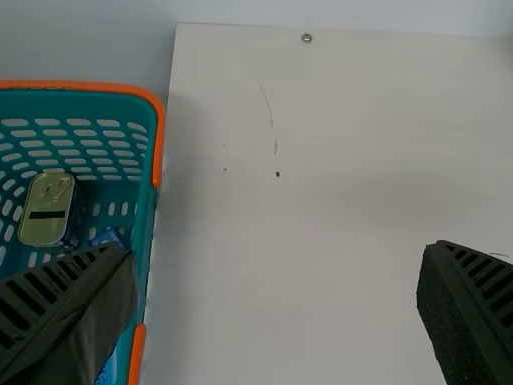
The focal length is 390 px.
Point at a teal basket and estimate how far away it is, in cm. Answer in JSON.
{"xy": [97, 133], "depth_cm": 45.7}
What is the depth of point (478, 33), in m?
0.535
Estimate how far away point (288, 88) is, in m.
0.476
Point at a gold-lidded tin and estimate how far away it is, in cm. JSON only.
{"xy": [52, 213], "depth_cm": 48.5}
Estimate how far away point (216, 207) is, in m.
0.410
